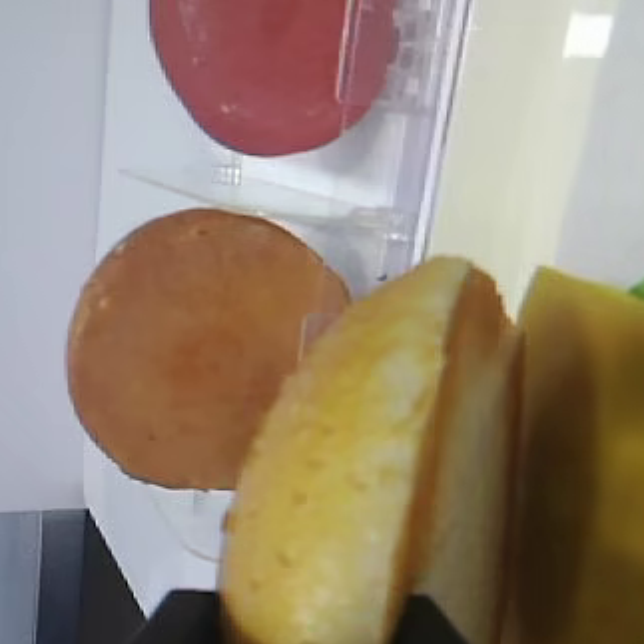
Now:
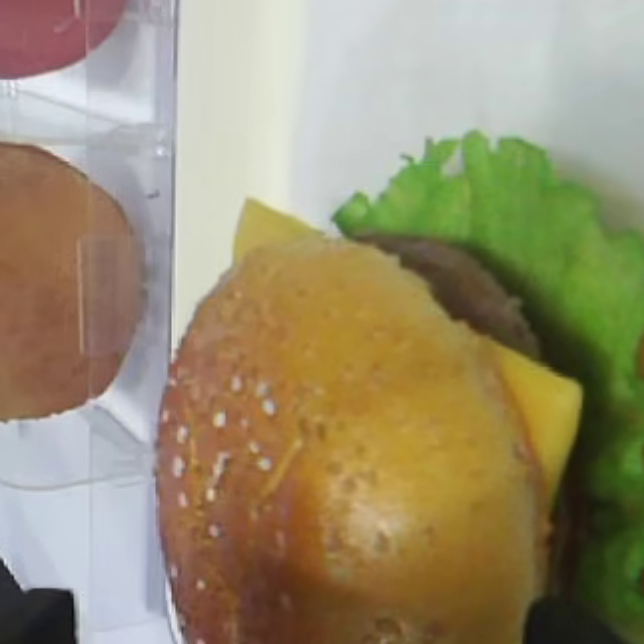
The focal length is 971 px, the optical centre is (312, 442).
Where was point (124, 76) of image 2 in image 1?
[362, 164]
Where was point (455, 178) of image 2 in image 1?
out of view
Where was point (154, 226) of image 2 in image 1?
hidden
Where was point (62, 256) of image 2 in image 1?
[286, 330]
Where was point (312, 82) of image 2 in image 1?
[590, 164]
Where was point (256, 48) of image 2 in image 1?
[528, 130]
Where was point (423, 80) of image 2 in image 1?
out of view
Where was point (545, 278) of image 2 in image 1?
out of view
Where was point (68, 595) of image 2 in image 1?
on the gripper
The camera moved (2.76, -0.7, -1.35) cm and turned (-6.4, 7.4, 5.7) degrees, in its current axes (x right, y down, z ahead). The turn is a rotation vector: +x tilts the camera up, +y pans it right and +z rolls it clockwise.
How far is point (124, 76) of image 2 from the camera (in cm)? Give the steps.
In image 1: (362, 164)
Lens distortion: small
Without the rotation = (362, 164) rotated by (6.4, -7.4, -5.7) degrees = (201, 44)
Parallax in x = 201 - 124 = 77 px
Pixels from centre = 201 - 312 = -111 px
Depth = (focal length * move right - pixels from centre * move ahead) / parallax = (971 * 2.76 - (-111) * (-1.35)) / 77 = (2679.96 - 149.85) / 77 = 2530.11 / 77 = 32.9 cm
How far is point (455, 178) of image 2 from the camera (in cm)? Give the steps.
In image 1: out of view, so can't triangulate
Depth ≈ 17.8 cm
